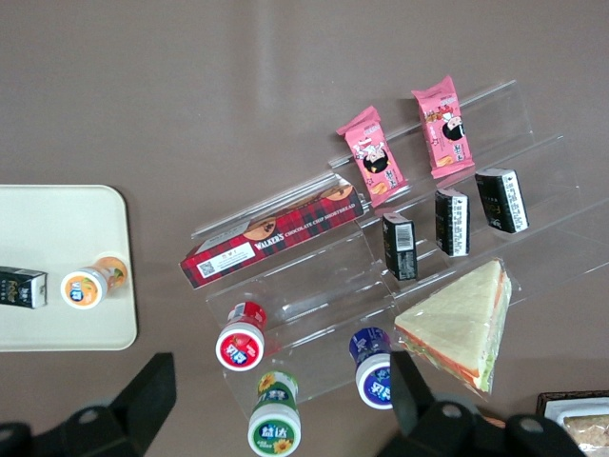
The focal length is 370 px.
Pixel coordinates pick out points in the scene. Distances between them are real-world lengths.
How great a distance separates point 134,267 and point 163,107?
0.815ft

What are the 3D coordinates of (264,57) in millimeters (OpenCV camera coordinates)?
(-63, -245, 521)

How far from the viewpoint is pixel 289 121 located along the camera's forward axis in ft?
1.769

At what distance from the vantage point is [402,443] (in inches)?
3.07

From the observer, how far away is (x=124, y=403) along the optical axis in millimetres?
106

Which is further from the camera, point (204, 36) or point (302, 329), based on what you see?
point (302, 329)

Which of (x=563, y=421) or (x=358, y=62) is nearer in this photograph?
(x=358, y=62)

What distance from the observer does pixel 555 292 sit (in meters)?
0.611

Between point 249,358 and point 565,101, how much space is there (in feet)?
1.915

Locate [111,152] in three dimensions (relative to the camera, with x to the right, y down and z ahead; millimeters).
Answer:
(-290, -113, 537)

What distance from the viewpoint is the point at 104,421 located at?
96mm

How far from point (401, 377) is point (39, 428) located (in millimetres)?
758

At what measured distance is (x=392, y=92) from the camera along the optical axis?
537mm

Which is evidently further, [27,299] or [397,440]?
[27,299]

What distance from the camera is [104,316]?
0.584 m

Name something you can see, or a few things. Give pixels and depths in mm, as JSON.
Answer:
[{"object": "sandwich", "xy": [461, 325], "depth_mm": 377}, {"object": "red-capped bottle", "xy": [240, 344], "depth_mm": 422}, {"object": "green-capped bottle", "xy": [274, 419], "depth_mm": 373}, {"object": "red tartan biscuit box", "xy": [277, 241], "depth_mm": 460}, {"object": "blue-capped bottle", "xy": [373, 366], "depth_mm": 365}]

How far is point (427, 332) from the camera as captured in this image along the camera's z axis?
0.392m

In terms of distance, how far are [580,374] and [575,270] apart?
19.6 centimetres
